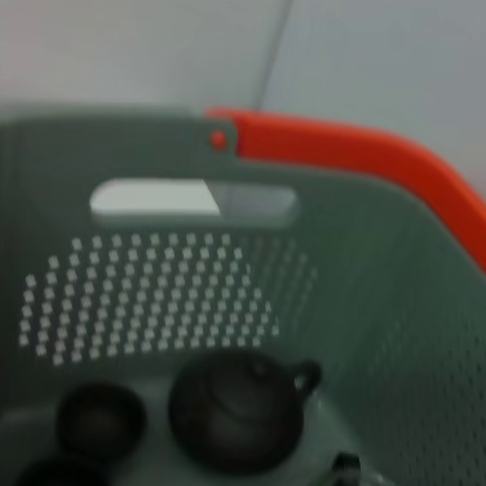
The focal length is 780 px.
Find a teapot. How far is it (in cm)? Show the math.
Location: (239, 419)
Edges: (168, 412), (301, 412)
Span in the image = 301 - 168 = 133 px
Physical span ≈ 7.7 cm
Depth = focal length · physical span / span in the image = 780 · 7.7 / 133 = 45.2 cm
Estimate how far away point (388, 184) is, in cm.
44.8
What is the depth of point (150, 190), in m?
0.63
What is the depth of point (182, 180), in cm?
39.8
